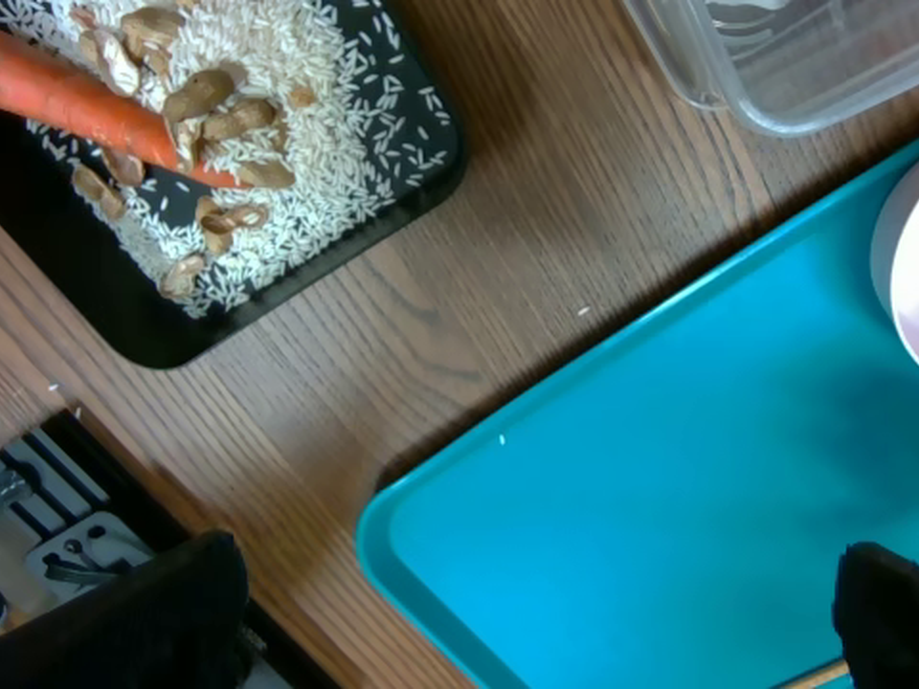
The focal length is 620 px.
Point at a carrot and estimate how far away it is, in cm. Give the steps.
Position in the image: (14, 77)
Endpoints: (41, 121), (66, 61)
Size in the image = √((66 − 41)² + (121 − 61)²) = 65 px
Actual size ≈ 2.7 cm
Depth = focal length × actual size / size in the image = 620 × 2.7 / 65 = 25.8 cm
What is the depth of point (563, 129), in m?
0.28
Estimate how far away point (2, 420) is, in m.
0.33
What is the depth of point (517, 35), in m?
0.26
